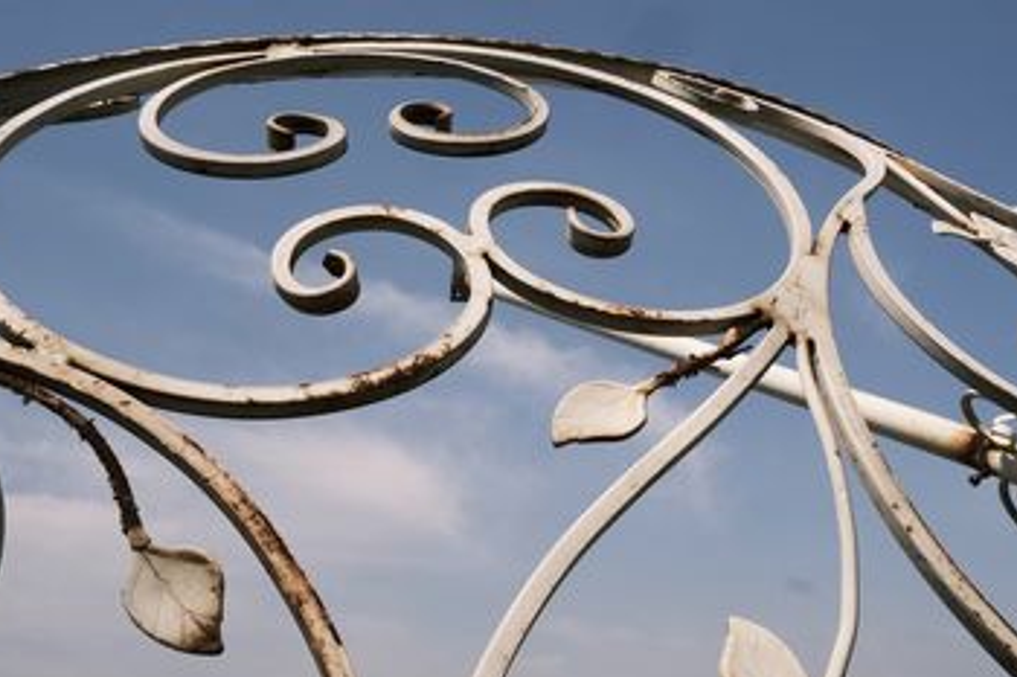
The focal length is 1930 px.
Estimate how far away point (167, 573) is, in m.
1.11
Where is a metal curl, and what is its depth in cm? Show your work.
Position in the image: (326, 129)
Endpoints: (140, 123), (547, 106)
Size in the image = √((547 − 140)² + (123 − 106)²) = 407 px
Physical size ≈ 29.1 cm
Depth = focal length × physical size ÷ size in the image = 1930 × 29.1 ÷ 407 = 138.0 cm
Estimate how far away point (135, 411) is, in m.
1.12
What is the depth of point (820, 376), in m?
1.26
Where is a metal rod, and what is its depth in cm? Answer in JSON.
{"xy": [939, 437], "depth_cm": 177.5}
